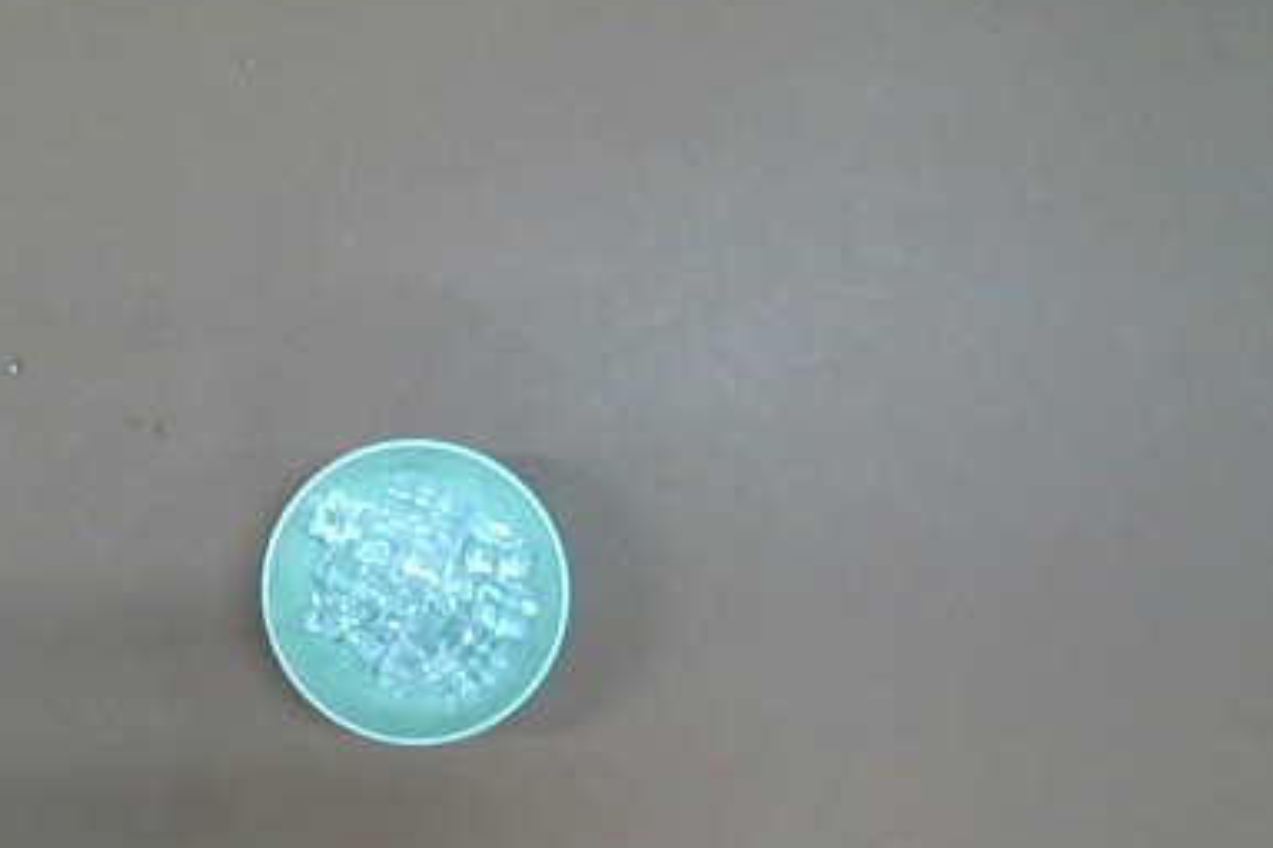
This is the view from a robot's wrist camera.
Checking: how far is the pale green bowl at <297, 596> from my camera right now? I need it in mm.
Maybe 582 mm.
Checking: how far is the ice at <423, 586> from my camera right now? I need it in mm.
Maybe 588 mm.
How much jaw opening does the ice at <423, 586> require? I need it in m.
Approximately 0.11 m.
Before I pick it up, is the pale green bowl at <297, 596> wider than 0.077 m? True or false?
True.
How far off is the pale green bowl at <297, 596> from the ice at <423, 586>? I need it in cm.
About 6 cm, straight-line.
